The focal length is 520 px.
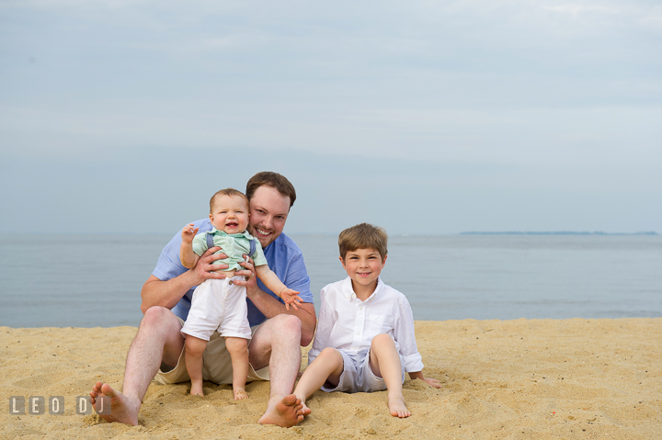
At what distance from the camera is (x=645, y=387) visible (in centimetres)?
379

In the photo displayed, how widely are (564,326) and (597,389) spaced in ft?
11.9

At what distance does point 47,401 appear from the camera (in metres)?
3.43

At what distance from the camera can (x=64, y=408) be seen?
3.27 m

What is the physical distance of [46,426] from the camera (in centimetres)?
281

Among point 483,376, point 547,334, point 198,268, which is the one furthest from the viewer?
point 547,334

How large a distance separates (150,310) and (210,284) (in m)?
0.39

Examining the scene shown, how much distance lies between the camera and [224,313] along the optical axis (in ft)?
10.9

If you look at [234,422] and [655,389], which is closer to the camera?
[234,422]

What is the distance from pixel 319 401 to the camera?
325cm

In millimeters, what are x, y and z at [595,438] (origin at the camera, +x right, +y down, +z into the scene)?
(1378, 1141, 2705)

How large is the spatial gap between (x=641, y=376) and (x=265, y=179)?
11.0ft

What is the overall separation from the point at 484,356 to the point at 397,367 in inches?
83.0

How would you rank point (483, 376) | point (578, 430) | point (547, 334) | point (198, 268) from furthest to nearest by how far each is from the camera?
1. point (547, 334)
2. point (483, 376)
3. point (198, 268)
4. point (578, 430)

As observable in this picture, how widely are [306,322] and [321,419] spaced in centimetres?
72

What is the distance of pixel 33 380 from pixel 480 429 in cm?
327

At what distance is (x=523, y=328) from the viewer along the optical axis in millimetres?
6938

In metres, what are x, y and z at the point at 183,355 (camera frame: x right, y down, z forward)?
(-0.97, 0.89, 3.41)

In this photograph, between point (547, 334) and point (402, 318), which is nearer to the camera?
point (402, 318)

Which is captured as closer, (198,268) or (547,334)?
(198,268)

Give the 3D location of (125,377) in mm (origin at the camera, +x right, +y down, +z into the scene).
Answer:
(-1131, 870, 2855)

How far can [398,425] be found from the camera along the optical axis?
2.84 m

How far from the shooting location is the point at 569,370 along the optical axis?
438 centimetres
